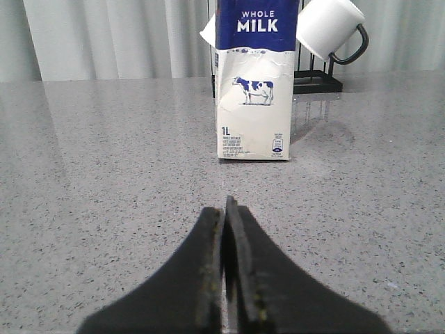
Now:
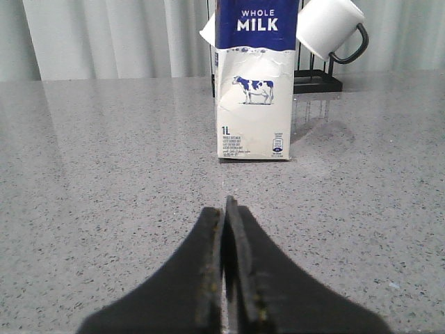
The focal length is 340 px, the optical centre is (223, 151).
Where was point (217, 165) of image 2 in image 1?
[217, 166]
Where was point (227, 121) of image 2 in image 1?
[227, 121]
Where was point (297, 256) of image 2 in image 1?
[296, 256]
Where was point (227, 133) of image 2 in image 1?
[226, 133]
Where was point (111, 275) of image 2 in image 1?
[111, 275]
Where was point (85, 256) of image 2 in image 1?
[85, 256]
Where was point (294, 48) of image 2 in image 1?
[294, 49]
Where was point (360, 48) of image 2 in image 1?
[360, 48]
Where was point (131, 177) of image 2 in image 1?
[131, 178]
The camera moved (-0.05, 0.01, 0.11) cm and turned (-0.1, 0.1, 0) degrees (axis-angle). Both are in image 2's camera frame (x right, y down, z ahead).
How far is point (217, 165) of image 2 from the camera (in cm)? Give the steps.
In image 1: (217, 166)
Lens distortion: small
Without the rotation = (217, 166) rotated by (0.1, -0.1, 0) degrees = (216, 165)
Parallax in x = 216 − 217 = -1 px, too small to triangulate
Estimated depth ≈ 35.2 cm
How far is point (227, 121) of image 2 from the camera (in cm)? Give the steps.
In image 1: (227, 121)
Lens distortion: small
Without the rotation = (227, 121) rotated by (0.1, -0.1, 0) degrees = (226, 120)
Parallax in x = 226 − 227 = -1 px, too small to triangulate
Estimated depth ≈ 33.6 cm
